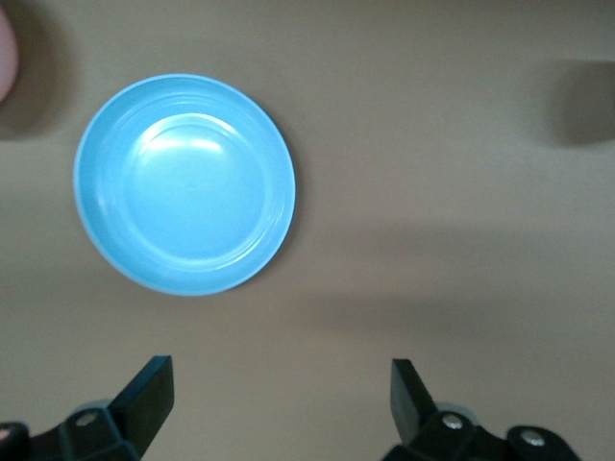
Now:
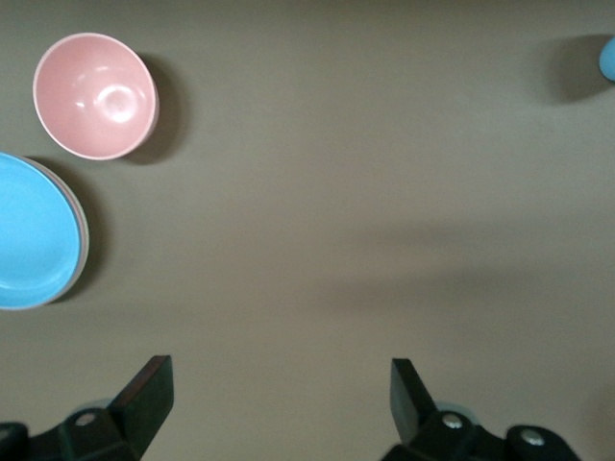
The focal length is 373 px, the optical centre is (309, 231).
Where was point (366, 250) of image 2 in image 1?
[284, 296]
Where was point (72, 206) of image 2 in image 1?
out of view
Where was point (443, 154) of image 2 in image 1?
[401, 187]
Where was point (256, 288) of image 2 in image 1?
[135, 324]
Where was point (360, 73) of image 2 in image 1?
[305, 63]
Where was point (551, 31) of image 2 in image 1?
[564, 48]
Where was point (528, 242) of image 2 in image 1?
[492, 316]
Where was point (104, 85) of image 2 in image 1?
out of view
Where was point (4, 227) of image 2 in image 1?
out of view
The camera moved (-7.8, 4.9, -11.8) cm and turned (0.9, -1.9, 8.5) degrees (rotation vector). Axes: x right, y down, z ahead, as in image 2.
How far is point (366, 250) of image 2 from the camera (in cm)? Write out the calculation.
Same point in image 1: (284, 296)
Lens distortion: small
With the camera's turn undone = (284, 296) rotated by (-0.9, 1.9, -8.5) degrees = (307, 304)
Shift in x = 307 - 366 = -59 px
Pixels from centre = 307 - 309 = -2 px
Depth = (focal length * move right - pixels from centre * move ahead) / shift = (373 * (-7.8) - (-2) * (-11.8)) / (-59) = (-2909.4 - 23.6) / (-59) = -2933 / (-59) = 49.7 cm
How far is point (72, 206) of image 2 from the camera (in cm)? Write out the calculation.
Same point in image 1: out of view, so can't triangulate
Depth by eye ~ 45.4 cm
